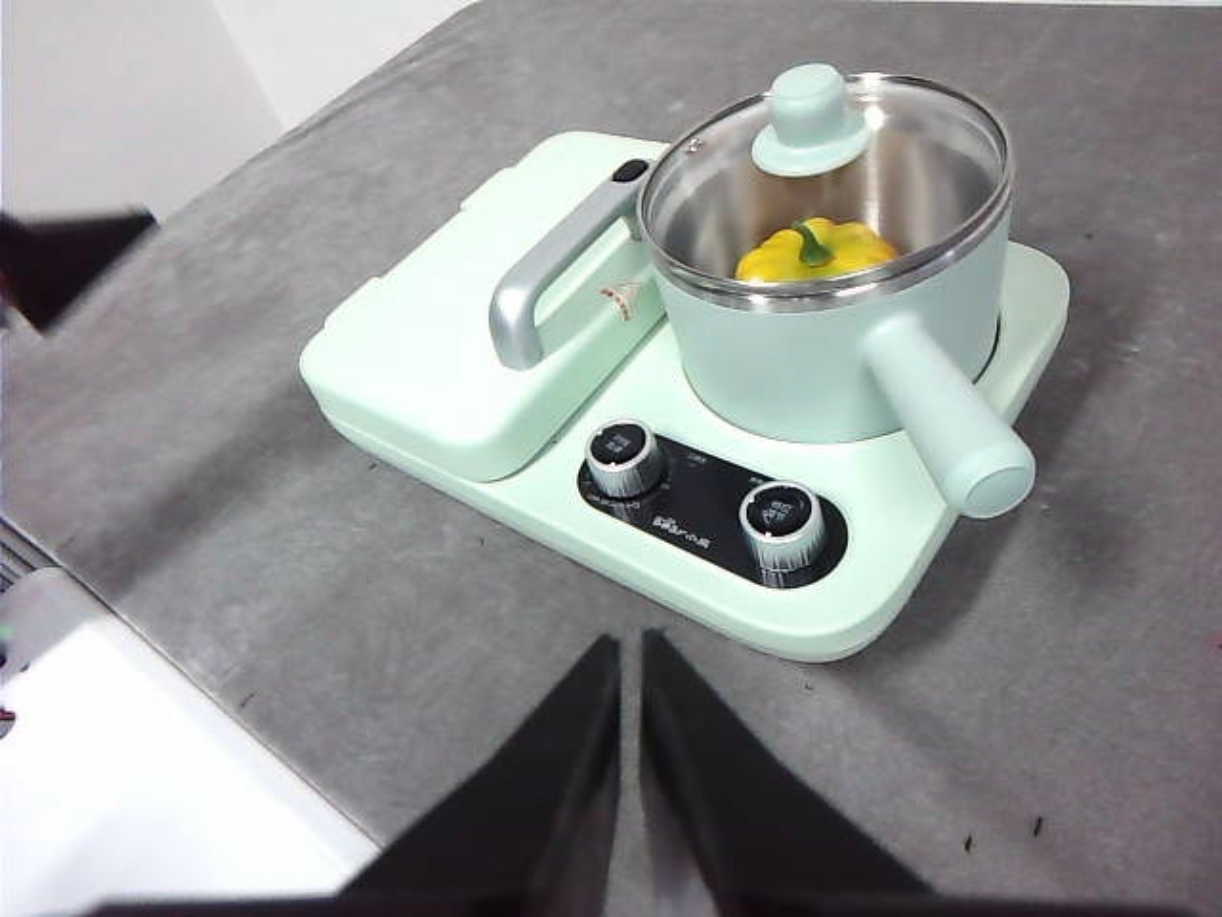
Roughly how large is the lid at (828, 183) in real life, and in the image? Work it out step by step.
Physical size: about 15.5 cm
Opposite edges: (645, 235), (1006, 134)
Size in pixels = sqrt((1006 - 645)^2 + (235 - 134)^2) = 375 px
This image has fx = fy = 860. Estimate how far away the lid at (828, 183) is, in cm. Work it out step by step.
Depth = focal length * physical size / size in pixels = 860 * 15.5 / 375 = 35.5 cm
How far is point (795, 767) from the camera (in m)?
0.35
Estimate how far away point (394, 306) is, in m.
0.49
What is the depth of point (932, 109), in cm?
38.6
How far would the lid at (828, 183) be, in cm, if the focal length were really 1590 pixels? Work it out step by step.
Depth = focal length * physical size / size in pixels = 1590 * 15.5 / 375 = 65.7 cm
